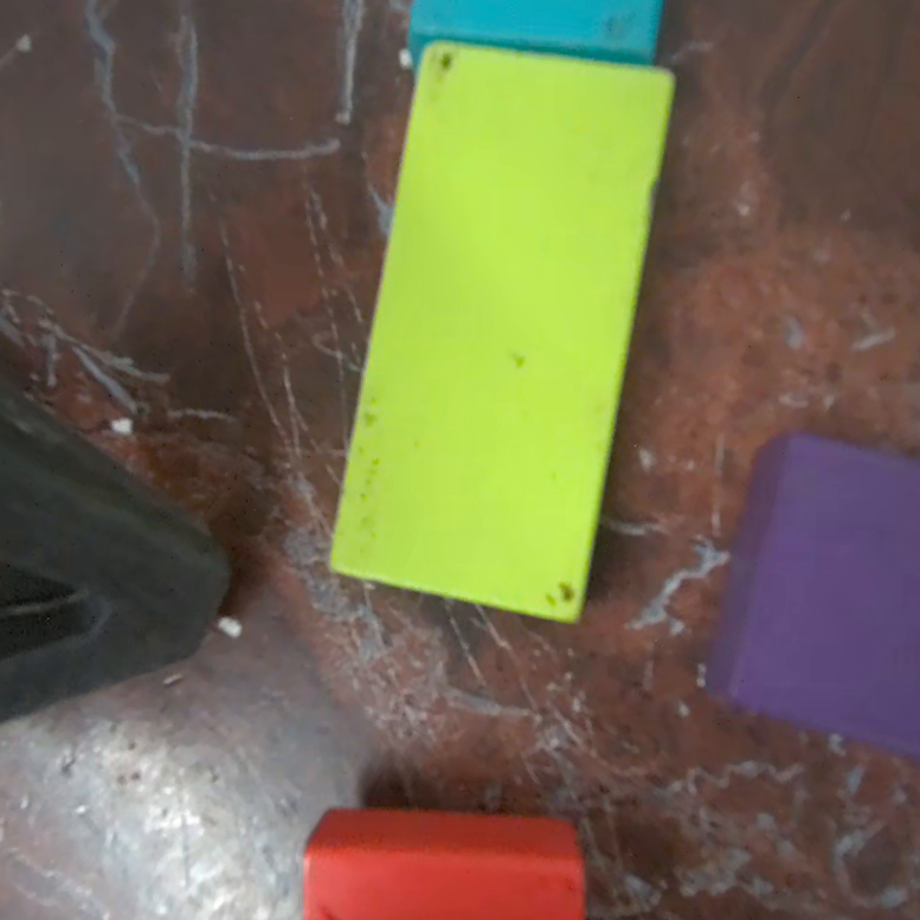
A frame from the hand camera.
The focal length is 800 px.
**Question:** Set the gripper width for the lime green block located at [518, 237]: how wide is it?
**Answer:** 2.9 cm

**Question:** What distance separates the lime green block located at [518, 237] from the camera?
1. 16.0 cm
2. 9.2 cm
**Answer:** 2.

